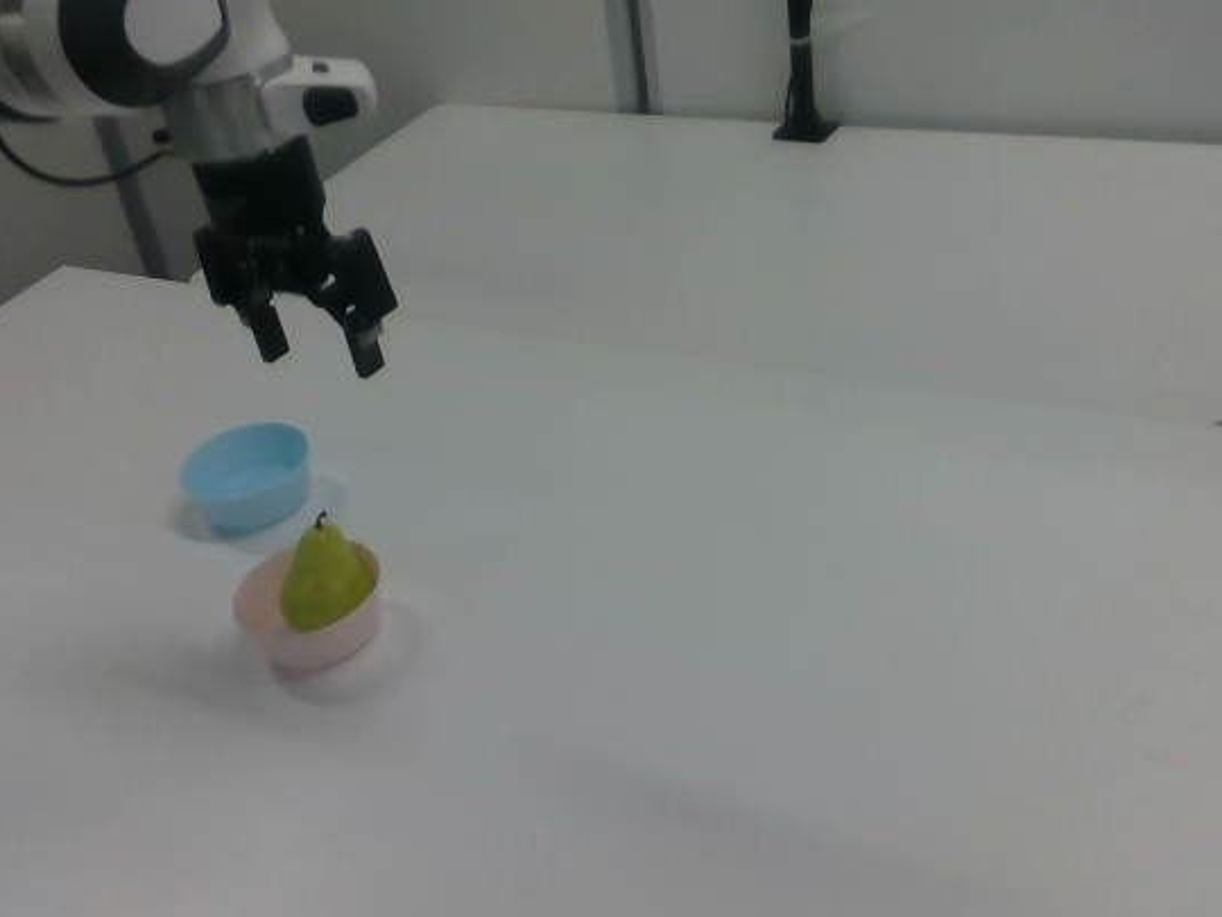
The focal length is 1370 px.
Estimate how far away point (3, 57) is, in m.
0.739
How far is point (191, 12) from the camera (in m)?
0.759
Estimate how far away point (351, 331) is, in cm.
91.2
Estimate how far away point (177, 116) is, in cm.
83.7
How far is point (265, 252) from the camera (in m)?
0.916
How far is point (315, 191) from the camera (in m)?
0.892
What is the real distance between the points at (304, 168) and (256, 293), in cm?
10.9
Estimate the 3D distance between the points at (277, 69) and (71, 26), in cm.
14.8
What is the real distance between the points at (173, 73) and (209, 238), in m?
0.198
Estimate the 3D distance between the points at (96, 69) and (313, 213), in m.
0.189
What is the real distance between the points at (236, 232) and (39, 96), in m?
0.157
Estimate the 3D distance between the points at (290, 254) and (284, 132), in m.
0.088
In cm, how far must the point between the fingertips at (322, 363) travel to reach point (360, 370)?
5.1
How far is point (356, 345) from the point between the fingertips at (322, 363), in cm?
5.7
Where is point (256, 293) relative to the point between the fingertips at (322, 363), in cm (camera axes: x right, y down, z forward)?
-4.1, -4.7, -2.2
